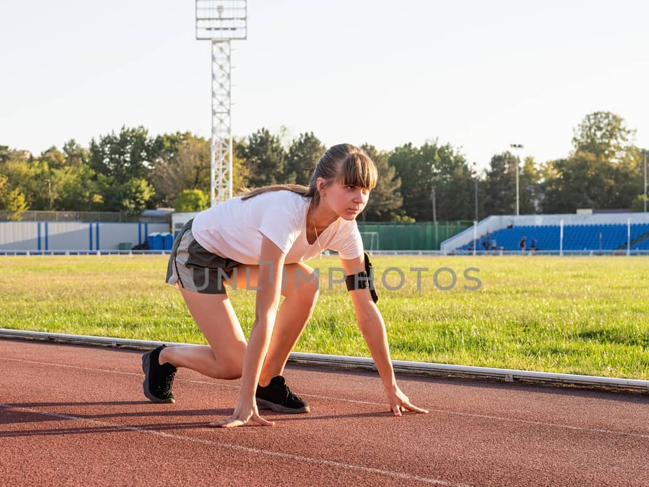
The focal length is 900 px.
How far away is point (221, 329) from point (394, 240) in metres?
67.0

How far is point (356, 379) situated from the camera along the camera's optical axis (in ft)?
25.5

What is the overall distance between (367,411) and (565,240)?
6246 cm

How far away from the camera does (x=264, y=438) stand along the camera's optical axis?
5.33 metres

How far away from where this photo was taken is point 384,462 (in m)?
4.81

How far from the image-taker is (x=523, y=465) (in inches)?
190

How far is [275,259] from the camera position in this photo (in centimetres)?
494

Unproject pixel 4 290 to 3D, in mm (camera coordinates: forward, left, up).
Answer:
(20436, 7256, -1066)

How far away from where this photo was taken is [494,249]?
65474 millimetres

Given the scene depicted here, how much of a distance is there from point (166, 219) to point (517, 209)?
97.0ft

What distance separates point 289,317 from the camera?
5876 millimetres

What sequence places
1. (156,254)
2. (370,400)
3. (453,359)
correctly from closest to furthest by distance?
(370,400) → (453,359) → (156,254)

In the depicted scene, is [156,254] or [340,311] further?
[156,254]

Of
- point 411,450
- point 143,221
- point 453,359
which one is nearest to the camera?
point 411,450

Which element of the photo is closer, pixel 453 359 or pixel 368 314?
pixel 368 314

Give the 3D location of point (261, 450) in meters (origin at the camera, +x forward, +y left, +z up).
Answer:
(5.05, 0.36, -1.17)

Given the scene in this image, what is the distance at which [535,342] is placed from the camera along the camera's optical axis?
34.1 ft

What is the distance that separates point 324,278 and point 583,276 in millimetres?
7621

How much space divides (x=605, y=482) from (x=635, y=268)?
29.7m

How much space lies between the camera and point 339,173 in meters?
4.93

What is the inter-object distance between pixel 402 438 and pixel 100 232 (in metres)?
68.4

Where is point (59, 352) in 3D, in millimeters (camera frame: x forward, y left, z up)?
(9640, 2835, -1164)

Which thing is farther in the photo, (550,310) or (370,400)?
(550,310)
